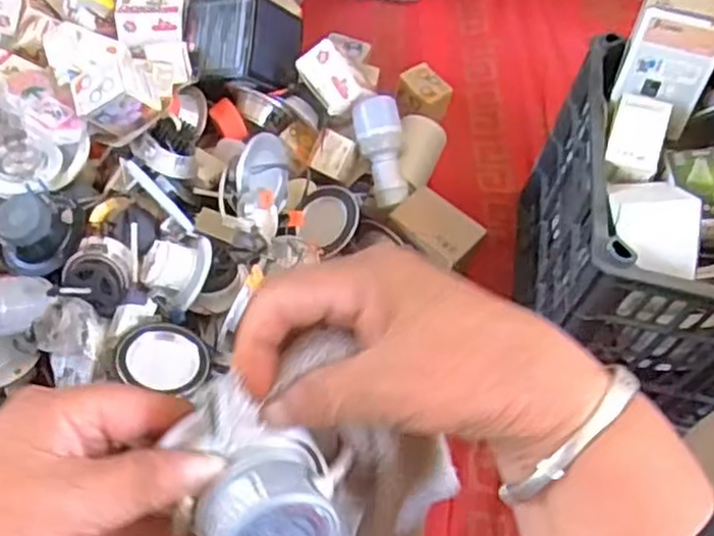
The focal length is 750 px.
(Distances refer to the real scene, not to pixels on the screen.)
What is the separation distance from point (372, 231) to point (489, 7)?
68.7 centimetres

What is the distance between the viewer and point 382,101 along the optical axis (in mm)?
962

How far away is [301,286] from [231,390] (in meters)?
0.05

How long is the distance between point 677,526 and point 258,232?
60.4 cm

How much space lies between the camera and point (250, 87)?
38.83 inches

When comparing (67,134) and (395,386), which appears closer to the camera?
(395,386)

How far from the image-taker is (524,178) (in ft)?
3.75

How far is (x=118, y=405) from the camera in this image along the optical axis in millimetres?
281

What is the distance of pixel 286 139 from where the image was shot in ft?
3.25

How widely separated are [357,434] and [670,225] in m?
0.52

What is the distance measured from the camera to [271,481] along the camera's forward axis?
10.74 inches

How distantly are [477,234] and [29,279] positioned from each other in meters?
0.52

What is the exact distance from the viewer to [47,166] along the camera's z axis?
0.82 meters

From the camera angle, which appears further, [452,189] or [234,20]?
[452,189]

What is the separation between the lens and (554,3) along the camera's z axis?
56.67 inches

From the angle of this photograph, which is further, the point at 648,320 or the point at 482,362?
the point at 648,320

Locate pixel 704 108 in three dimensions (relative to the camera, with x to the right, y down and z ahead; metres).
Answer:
(0.383, -0.176, 0.853)

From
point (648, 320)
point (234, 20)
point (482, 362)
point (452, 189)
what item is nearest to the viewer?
point (482, 362)

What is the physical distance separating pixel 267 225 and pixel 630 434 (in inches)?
24.38

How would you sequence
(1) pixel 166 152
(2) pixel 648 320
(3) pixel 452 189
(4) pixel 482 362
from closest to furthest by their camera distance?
(4) pixel 482 362 < (2) pixel 648 320 < (1) pixel 166 152 < (3) pixel 452 189

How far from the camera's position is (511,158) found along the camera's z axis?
1176 millimetres

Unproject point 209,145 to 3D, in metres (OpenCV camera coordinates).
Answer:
(-0.198, -0.164, 0.991)

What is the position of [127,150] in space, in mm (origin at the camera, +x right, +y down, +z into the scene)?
(-260, -134, 835)
